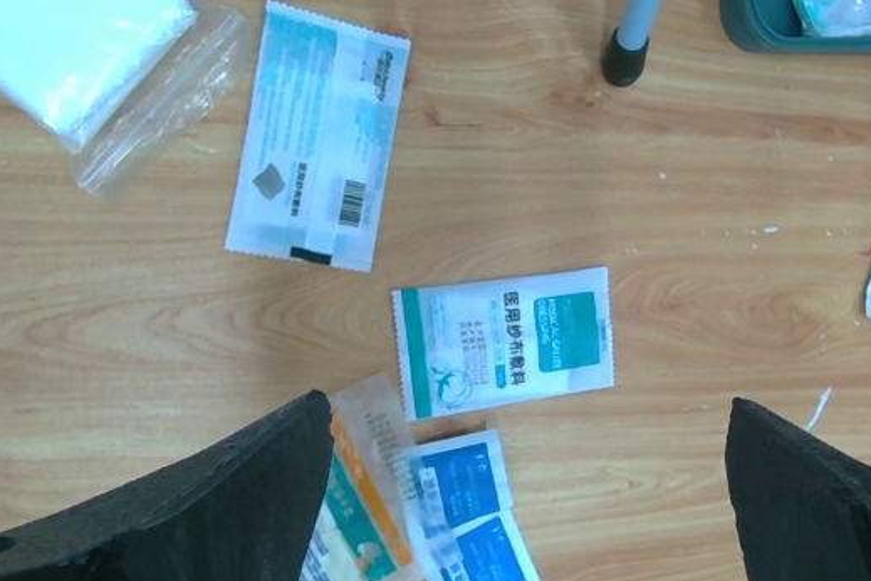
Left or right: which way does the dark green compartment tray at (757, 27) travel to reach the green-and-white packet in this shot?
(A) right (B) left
B
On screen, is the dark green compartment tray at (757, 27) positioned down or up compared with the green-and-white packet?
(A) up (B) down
A
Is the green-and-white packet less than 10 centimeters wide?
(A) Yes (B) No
A
